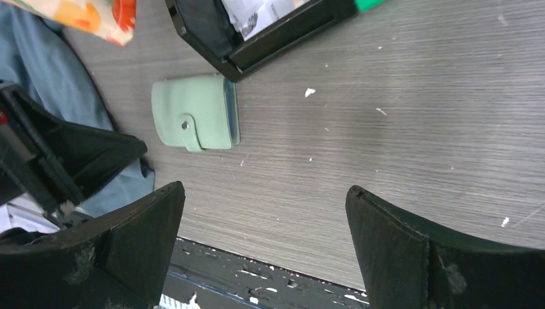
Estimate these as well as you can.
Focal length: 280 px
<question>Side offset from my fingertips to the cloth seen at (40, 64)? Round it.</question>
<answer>31 cm left</answer>
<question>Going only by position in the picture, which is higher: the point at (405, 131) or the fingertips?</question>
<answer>the point at (405, 131)</answer>
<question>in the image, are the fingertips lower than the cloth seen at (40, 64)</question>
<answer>yes</answer>
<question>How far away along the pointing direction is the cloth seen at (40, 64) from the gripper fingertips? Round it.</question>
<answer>around 26 cm</answer>
